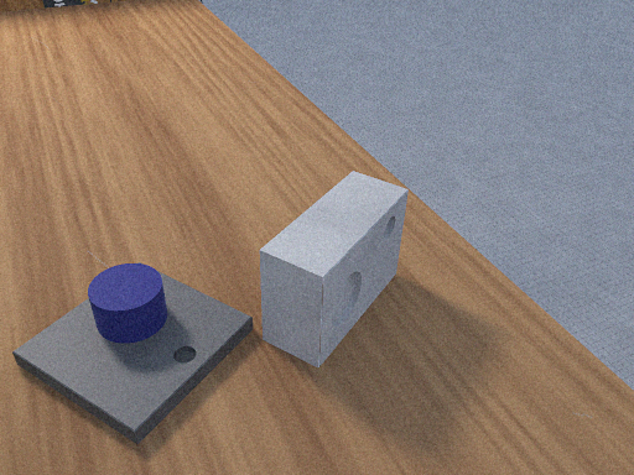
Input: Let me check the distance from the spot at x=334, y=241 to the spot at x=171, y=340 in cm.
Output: 8.7
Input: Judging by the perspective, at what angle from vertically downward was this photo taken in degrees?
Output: 53
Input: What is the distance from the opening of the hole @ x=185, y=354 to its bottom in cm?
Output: 0.3
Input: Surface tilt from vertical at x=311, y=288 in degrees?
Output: 0
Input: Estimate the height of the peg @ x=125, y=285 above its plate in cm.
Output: 2.0
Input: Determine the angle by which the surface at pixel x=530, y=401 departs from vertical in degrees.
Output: 90
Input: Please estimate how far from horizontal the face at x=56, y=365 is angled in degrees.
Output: 0
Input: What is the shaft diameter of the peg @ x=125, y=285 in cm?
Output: 3.2
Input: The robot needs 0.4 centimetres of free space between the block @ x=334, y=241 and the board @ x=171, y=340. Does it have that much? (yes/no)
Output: Yes
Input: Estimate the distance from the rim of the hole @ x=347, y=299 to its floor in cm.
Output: 0.3
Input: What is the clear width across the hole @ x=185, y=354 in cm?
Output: 1.0
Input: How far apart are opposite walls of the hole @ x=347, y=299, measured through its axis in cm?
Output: 2.7
